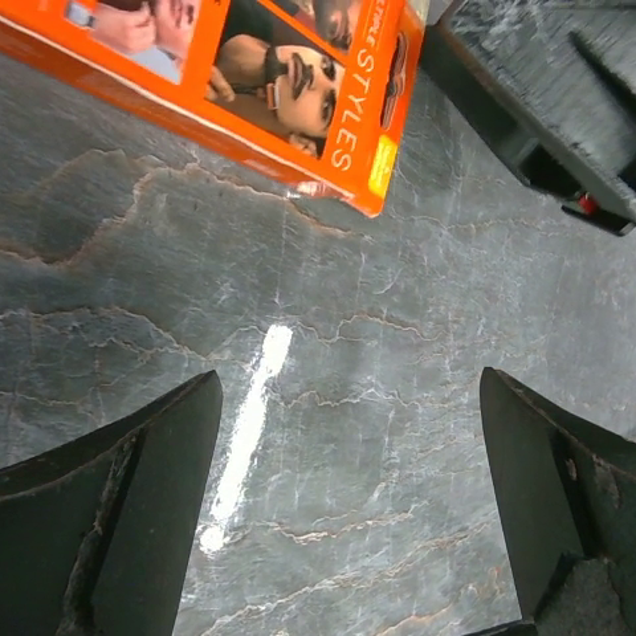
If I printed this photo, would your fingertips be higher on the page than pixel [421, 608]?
yes
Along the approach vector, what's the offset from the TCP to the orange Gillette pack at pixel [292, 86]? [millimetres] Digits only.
62
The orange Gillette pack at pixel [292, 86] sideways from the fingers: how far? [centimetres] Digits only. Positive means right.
-1.6
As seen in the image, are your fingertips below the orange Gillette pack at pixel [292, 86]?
yes
